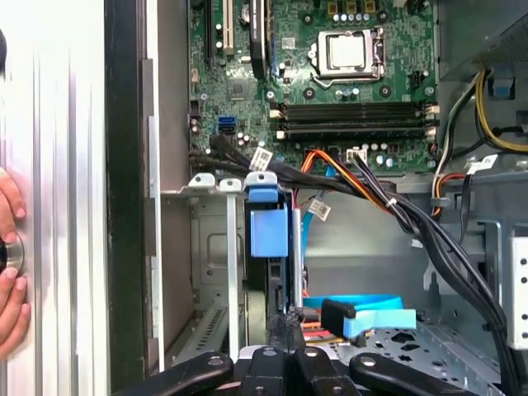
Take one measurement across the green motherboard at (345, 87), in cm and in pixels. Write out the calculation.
Real span ≈ 24.3 cm
Opposite edges: (190, 87), (435, 87)
Span in pixels = 435 − 190 = 245 px
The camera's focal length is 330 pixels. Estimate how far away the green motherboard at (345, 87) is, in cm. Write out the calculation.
Depth = focal length × real span / span in pixels = 330 × 24.3 / 245 = 32.7 cm
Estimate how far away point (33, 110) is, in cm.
35.4
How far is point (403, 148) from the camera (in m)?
0.321
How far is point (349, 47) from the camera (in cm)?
31.9
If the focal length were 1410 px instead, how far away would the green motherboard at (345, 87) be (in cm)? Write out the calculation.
Depth = focal length × real span / span in pixels = 1410 × 24.3 / 245 = 139.8 cm
